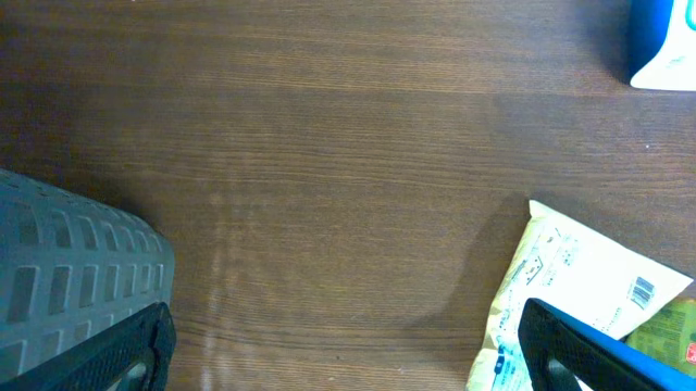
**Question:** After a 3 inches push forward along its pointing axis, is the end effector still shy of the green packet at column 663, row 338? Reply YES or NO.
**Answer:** YES.

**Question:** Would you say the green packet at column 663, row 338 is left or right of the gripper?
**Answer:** Right.

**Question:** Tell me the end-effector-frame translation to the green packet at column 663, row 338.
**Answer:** Right by 10.2 inches, down by 6.3 inches and forward by 5.4 inches.

